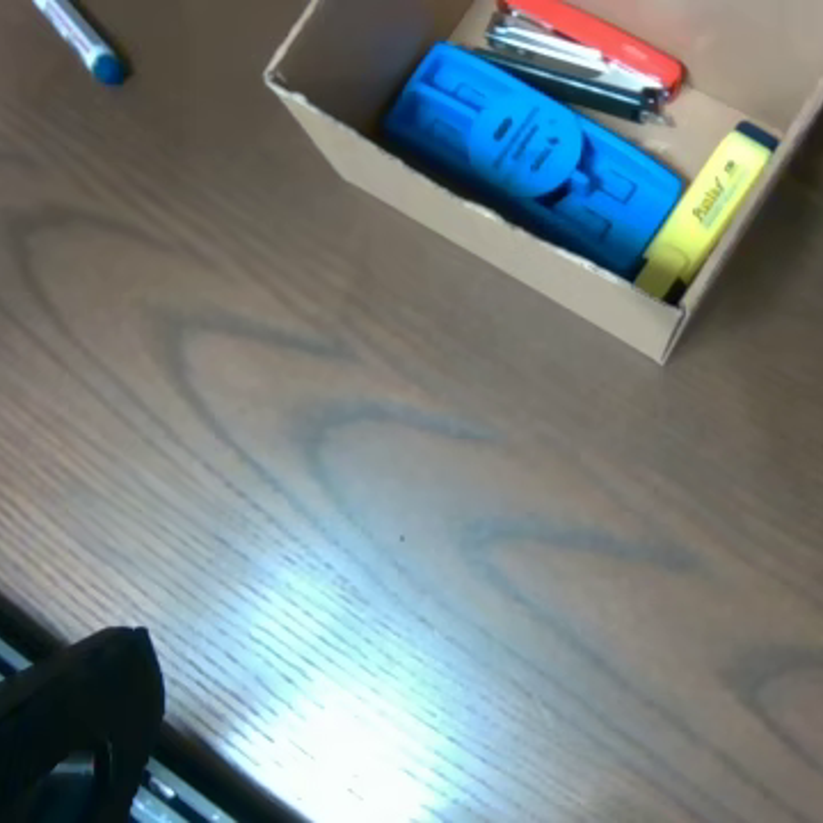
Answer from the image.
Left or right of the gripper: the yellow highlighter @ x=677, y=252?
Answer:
right
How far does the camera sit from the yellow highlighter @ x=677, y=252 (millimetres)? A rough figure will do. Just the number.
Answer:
341
